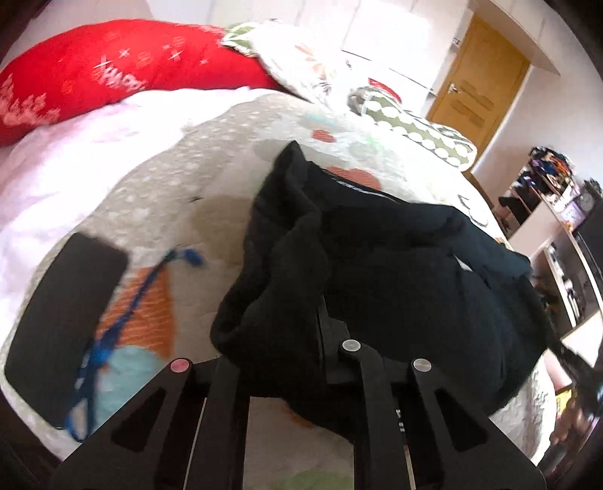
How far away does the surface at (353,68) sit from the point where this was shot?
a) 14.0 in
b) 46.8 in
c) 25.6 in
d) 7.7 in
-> c
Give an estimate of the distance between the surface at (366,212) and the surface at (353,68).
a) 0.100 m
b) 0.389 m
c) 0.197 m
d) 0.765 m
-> d
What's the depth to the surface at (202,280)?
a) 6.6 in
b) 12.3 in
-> a
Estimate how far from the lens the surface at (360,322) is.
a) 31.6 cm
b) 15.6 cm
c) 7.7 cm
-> b
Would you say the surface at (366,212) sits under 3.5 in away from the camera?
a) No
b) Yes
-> a
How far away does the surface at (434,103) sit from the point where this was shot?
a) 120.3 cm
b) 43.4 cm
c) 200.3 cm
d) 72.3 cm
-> c
